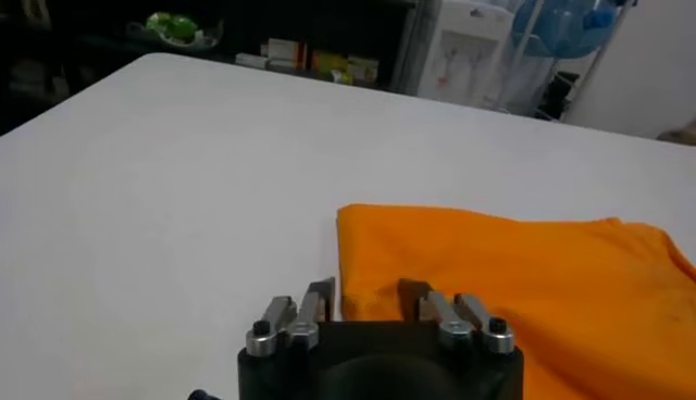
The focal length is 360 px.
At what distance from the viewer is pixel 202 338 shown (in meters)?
0.195

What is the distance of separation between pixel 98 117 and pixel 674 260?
0.549 metres

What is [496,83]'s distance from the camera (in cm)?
188.1

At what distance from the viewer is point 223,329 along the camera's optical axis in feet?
0.659

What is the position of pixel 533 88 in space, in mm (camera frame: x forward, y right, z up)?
(1901, 975, 615)

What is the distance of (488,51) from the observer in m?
1.438

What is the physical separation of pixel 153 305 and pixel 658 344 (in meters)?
0.310

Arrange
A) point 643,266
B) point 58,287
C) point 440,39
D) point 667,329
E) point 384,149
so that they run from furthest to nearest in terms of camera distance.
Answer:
point 440,39, point 384,149, point 643,266, point 667,329, point 58,287

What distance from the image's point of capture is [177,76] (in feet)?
1.545

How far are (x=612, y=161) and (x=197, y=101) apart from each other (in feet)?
1.867

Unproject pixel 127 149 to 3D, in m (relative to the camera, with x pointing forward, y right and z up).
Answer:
(0.324, -0.205, 0.049)

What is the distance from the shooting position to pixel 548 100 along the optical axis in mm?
1824

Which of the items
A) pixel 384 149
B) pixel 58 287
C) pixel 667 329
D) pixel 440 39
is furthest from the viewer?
pixel 440 39

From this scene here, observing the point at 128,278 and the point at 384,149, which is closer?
the point at 128,278

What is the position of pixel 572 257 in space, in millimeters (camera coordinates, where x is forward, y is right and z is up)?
(280, 175, -42)

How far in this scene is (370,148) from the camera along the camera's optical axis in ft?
1.329

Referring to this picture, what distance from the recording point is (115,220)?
0.828ft

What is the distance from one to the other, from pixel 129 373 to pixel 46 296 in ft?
0.241

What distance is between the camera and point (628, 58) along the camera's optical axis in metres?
1.812

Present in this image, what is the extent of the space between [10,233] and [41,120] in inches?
6.46

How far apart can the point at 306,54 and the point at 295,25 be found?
0.499 feet

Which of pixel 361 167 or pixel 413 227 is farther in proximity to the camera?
pixel 361 167
